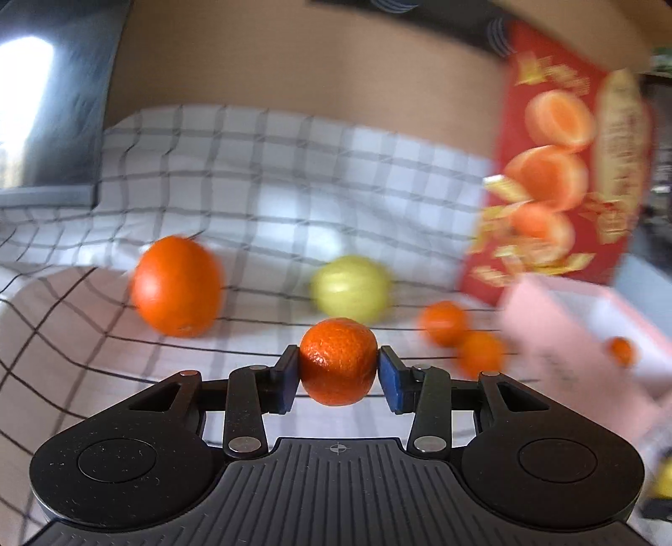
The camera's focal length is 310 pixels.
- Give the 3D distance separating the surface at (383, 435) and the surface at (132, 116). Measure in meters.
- They're about 0.390 meters apart.
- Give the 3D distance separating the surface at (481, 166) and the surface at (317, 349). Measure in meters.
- They're about 0.345 meters apart.
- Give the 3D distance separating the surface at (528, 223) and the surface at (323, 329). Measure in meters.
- They're about 0.284 meters apart.
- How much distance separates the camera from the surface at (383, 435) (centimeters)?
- The camera is 17.5 centimeters from the surface at (383, 435).
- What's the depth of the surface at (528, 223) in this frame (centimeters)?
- Looks like 29.9 centimeters.
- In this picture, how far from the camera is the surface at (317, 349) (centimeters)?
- Approximately 13.2 centimeters.
